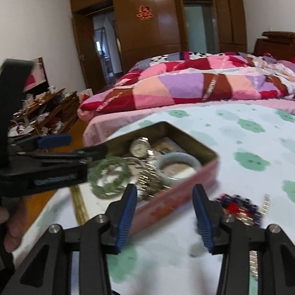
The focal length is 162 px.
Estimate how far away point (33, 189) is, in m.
0.086
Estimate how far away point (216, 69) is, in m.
1.001
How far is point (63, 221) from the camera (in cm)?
18.5
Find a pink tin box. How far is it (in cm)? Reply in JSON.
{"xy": [180, 202], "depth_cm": 19.8}
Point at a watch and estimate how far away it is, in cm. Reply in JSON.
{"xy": [140, 148], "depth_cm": 28.8}
